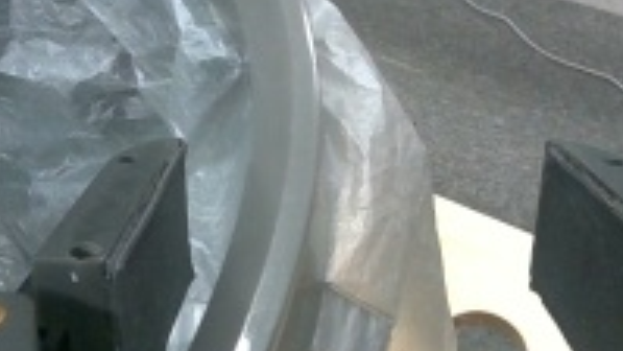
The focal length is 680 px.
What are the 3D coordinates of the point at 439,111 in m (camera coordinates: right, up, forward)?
(0.253, 0.127, 1.344)

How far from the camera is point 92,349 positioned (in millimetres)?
70

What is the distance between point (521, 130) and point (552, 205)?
125.5cm

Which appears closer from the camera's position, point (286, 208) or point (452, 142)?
point (286, 208)

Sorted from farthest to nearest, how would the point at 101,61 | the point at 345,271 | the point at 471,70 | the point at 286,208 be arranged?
the point at 471,70, the point at 101,61, the point at 345,271, the point at 286,208

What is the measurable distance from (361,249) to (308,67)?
0.03 m

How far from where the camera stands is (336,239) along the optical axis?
10.9 centimetres

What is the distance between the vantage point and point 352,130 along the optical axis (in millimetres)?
125

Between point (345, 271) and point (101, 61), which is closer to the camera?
point (345, 271)

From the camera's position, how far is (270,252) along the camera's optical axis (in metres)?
0.08

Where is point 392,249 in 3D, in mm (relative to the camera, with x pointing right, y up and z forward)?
(15, -13, 124)

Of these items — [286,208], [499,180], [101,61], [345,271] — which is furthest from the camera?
[499,180]

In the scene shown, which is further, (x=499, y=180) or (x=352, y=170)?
(x=499, y=180)

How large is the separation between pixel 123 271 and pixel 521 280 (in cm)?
36.2

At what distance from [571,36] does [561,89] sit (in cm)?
16.9

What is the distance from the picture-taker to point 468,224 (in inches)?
16.86

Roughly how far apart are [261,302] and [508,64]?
1.42 metres

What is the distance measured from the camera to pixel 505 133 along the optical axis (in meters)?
1.29

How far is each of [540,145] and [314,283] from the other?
1253 millimetres

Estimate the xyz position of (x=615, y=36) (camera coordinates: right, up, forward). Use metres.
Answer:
(0.642, 0.296, 1.434)

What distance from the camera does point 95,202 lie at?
3.22 inches

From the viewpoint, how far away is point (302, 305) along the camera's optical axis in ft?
0.27

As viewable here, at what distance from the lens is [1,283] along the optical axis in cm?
25.6
